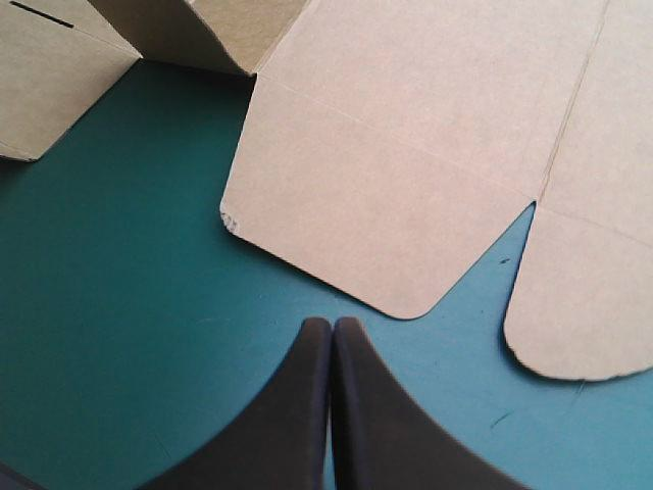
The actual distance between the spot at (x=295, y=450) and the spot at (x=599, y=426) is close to 20.7 cm.
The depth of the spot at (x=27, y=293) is 25.8 cm.
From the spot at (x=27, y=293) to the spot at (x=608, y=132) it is 34.0 cm.
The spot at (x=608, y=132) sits 31.0 cm from the camera.
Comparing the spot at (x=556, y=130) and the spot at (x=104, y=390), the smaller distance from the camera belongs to the spot at (x=104, y=390).
